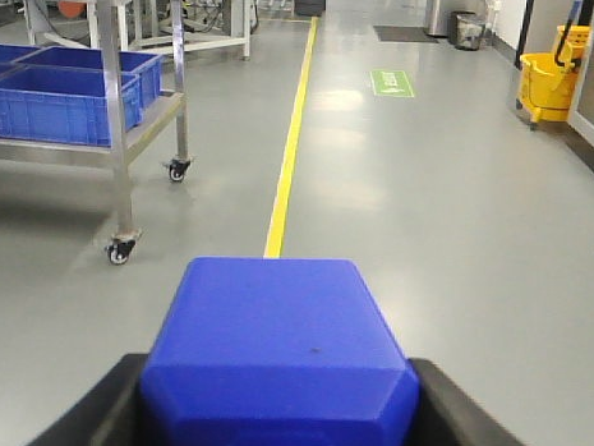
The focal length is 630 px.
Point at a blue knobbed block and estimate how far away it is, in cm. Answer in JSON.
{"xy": [279, 380], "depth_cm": 10.1}
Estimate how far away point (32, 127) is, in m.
1.977
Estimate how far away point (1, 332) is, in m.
1.748
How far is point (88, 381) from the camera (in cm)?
158.4
